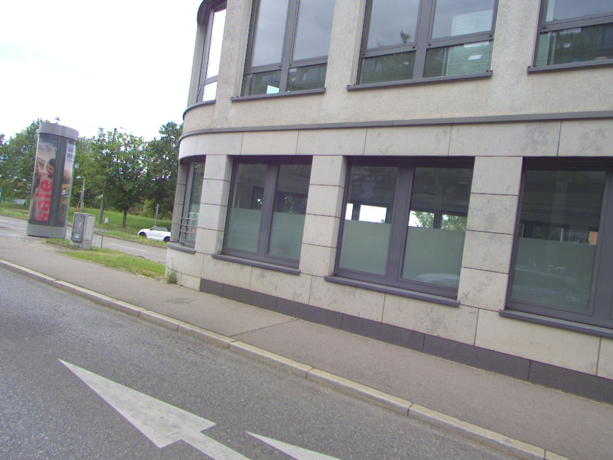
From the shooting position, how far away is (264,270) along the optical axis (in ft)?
23.1

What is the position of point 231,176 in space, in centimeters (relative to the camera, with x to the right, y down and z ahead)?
(-155, -106, 794)

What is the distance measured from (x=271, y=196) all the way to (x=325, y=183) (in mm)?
1336

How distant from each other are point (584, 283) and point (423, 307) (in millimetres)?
1997

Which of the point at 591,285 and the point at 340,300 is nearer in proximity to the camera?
the point at 591,285

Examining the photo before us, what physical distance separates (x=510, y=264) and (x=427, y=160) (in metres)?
1.88

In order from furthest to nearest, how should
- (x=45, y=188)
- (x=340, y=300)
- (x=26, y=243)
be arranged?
(x=45, y=188)
(x=26, y=243)
(x=340, y=300)

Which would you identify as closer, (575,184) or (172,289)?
(575,184)

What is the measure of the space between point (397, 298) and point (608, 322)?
259cm

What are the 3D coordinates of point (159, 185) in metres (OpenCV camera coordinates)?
(-17.04, -4.97, 44.94)

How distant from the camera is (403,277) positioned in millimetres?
5844

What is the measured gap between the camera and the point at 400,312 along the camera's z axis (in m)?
5.58

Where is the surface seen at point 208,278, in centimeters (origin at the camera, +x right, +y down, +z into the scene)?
(-199, 96, 781)

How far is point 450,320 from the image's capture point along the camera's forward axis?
5177mm

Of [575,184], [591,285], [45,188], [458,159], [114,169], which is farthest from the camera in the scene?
[114,169]

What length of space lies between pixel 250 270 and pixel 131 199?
40197 mm

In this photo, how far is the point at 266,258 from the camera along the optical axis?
7289 millimetres

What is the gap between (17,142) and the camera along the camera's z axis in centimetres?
5694

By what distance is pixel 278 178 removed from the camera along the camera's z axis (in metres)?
7.35

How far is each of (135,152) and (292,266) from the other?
3924 cm

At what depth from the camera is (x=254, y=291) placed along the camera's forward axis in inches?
281

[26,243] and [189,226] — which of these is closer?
[189,226]

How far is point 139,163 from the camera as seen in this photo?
4425cm
